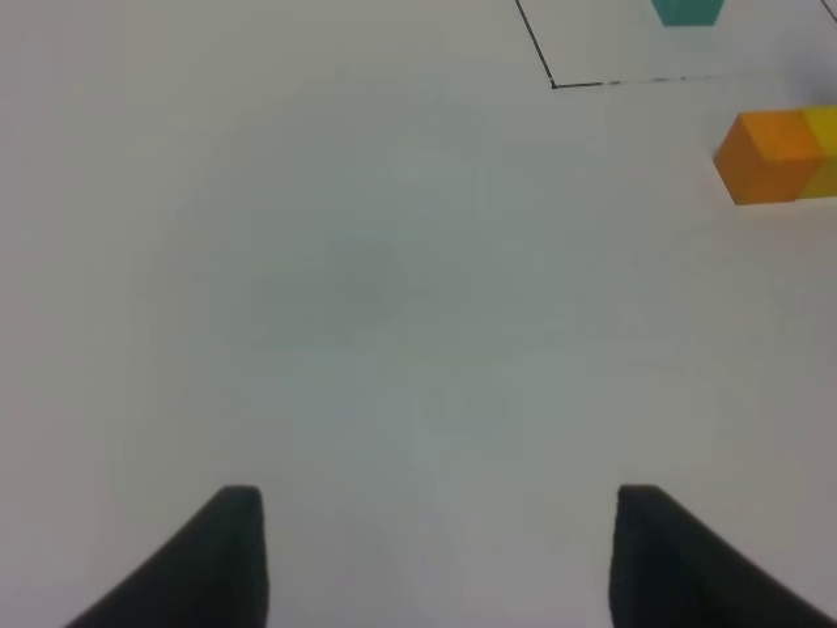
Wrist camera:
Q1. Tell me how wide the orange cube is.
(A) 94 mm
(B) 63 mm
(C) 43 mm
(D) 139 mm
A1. (B)

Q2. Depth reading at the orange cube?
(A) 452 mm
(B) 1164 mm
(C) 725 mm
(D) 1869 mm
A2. (A)

